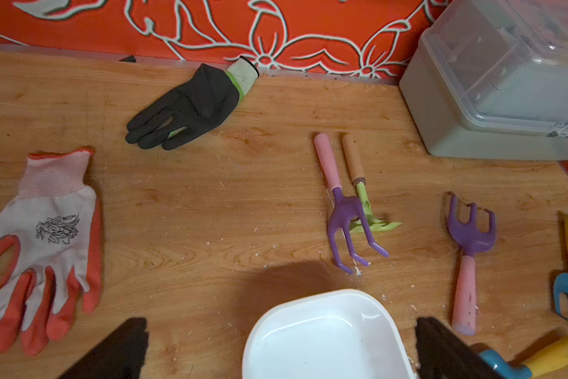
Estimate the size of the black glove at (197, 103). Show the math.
Actual span ~ 23.4 cm
Edge pixels: (141, 147), (251, 63)
Span in the image = sqrt((251 - 141)**2 + (147 - 63)**2) = 138 px
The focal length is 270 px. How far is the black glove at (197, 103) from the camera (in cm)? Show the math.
Depth = focal length * actual span / span in the image = 270 * 23.4 / 138 = 45.8 cm
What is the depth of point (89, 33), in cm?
44.6
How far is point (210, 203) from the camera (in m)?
0.38
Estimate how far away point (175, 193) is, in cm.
37.5
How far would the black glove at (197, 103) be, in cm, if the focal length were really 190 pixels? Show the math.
Depth = focal length * actual span / span in the image = 190 * 23.4 / 138 = 32.2 cm
